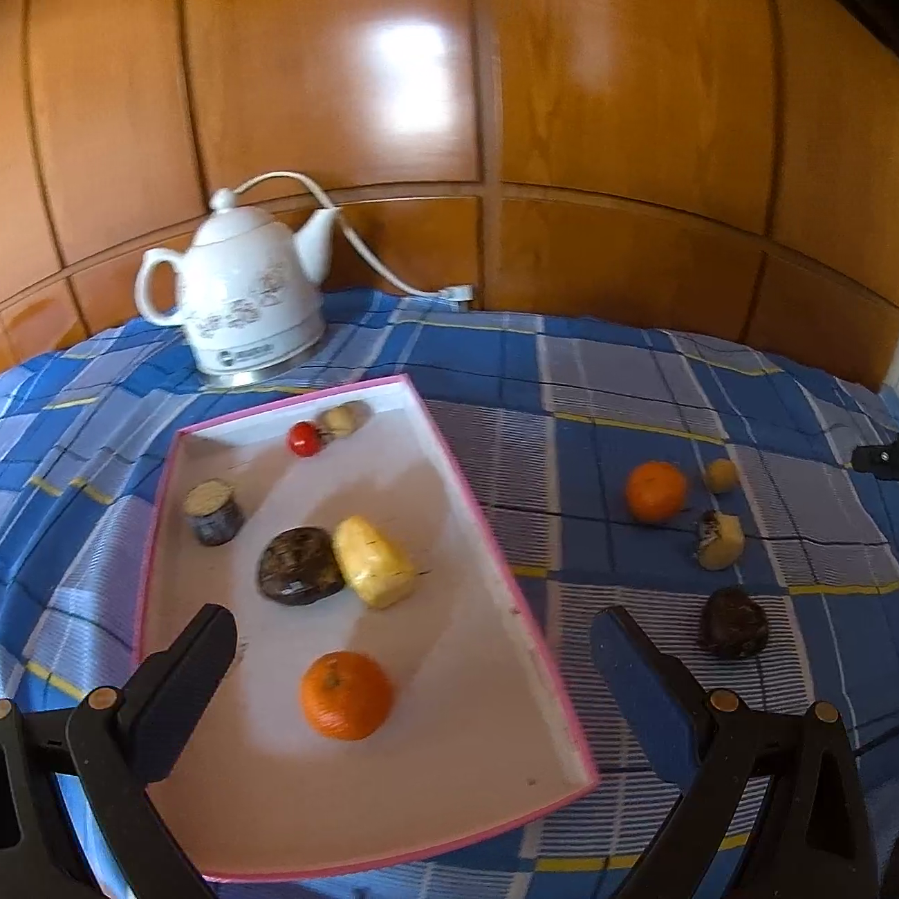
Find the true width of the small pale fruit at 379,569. approximately 3.0 centimetres
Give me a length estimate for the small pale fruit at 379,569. approximately 4.9 centimetres
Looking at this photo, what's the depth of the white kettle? approximately 35.1 centimetres
